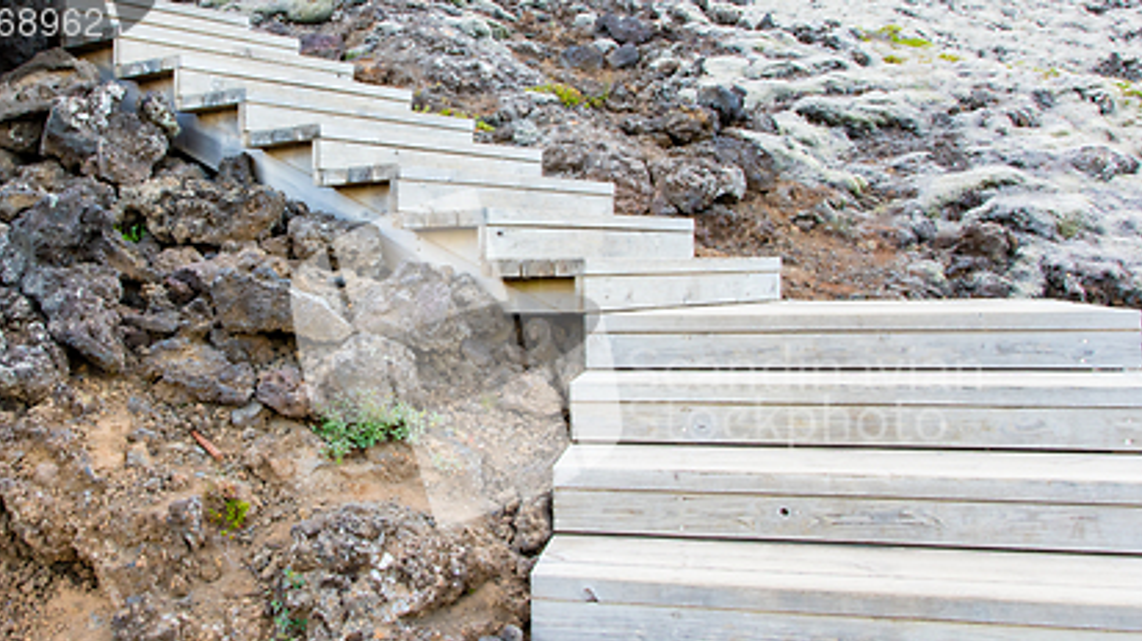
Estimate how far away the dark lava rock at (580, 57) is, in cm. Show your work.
Edges: (561, 57), (603, 57)
Actual size ≈ 38.5 cm
Apparent size = 603 - 561 = 42 px
Focal length ≈ 740 px
Depth = focal length * actual size / apparent size = 740 * 38.5 / 42 = 678.3 cm
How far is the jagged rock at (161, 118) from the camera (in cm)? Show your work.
Edges: (141, 97), (180, 129)
Actual size ≈ 25.1 cm
Apparent size = sqrt((180 - 141)^2 + (129 - 97)^2) = 50 px
Depth = focal length * actual size / apparent size = 740 * 25.1 / 50 = 371.5 cm
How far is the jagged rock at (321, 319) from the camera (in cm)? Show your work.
Edges: (291, 310), (354, 329)
Actual size ≈ 25.5 cm
Apparent size = sqrt((354 - 291)^2 + (329 - 310)^2) = 66 px
Depth = focal length * actual size / apparent size = 740 * 25.5 / 66 = 285.9 cm
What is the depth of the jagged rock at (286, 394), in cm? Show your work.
Edges: (255, 391), (307, 391)
Actual size ≈ 19.1 cm
Apparent size = 307 - 255 = 52 px
Depth = focal length * actual size / apparent size = 740 * 19.1 / 52 = 271.8 cm
